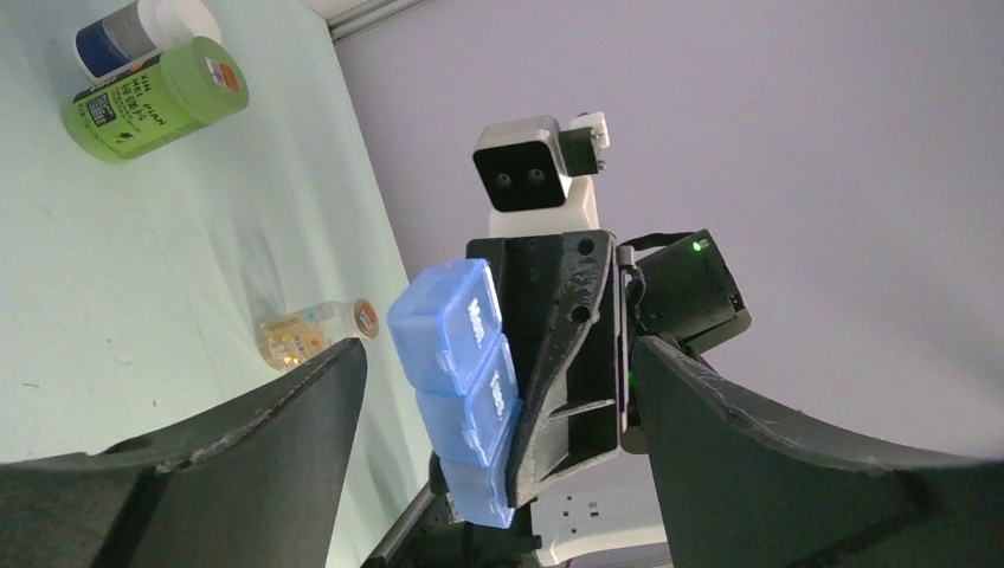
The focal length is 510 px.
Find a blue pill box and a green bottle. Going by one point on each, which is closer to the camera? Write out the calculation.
Blue pill box: at (444, 316), depth ≈ 13.6 cm
Green bottle: at (179, 91), depth ≈ 31.8 cm
Depths: 13.6 < 31.8
Answer: blue pill box
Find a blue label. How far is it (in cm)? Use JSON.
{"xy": [102, 58], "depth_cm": 35.3}
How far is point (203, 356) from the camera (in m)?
0.385
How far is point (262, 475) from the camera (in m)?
0.083
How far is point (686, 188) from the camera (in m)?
0.792
